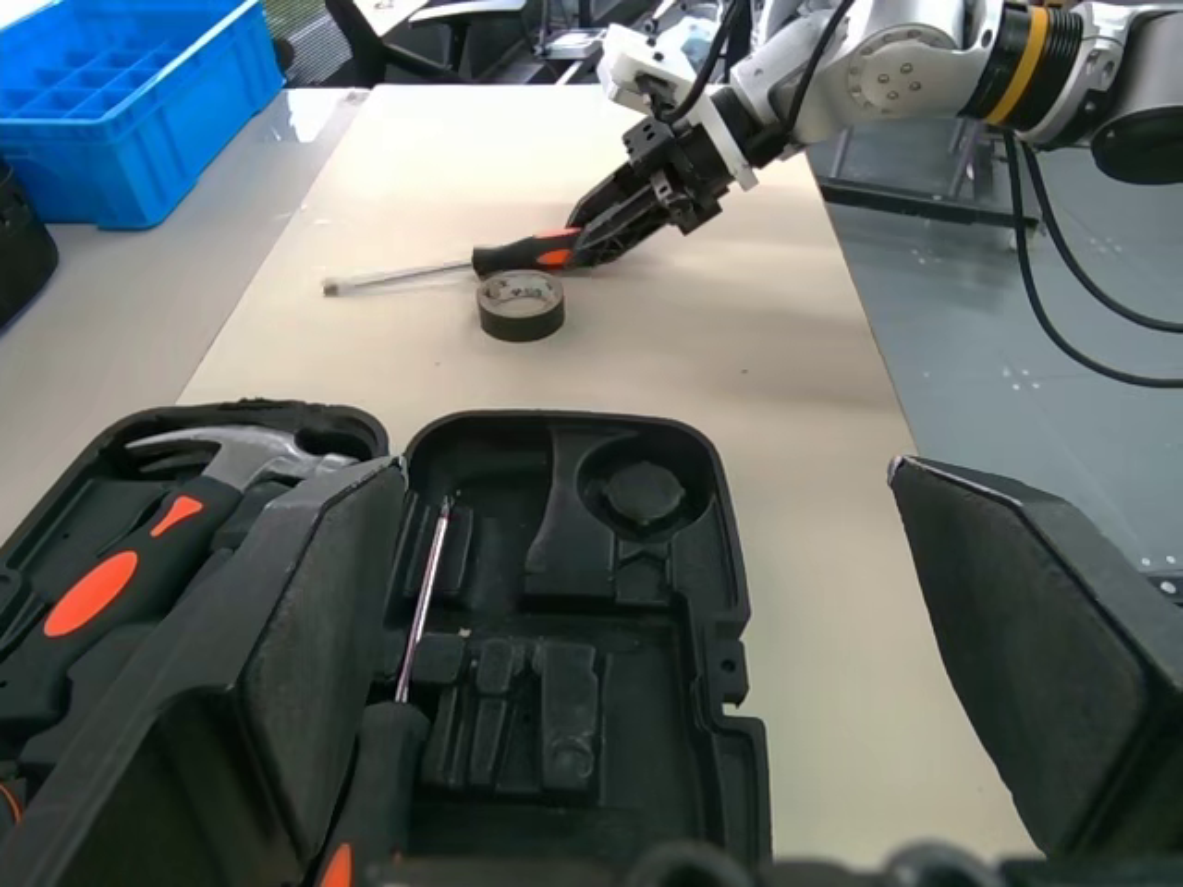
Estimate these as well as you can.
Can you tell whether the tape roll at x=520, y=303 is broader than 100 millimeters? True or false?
False.

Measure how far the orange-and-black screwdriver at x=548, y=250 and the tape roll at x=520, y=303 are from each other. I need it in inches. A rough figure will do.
Roughly 2 inches.

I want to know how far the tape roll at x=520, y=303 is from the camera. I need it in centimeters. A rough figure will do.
Roughly 43 centimeters.

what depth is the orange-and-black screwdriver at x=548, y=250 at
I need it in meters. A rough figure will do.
Roughly 0.46 meters.

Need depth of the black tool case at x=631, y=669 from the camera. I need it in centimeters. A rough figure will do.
Roughly 27 centimeters.

